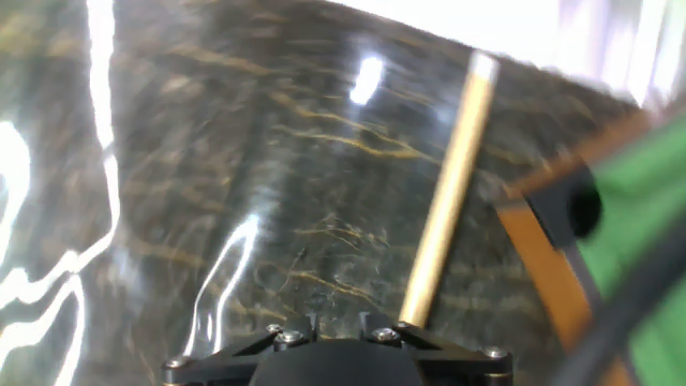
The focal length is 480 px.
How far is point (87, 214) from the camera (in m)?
0.330
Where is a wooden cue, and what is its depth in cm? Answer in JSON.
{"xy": [482, 74], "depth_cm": 38.5}
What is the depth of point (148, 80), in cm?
35.1
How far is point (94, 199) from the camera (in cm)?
33.2
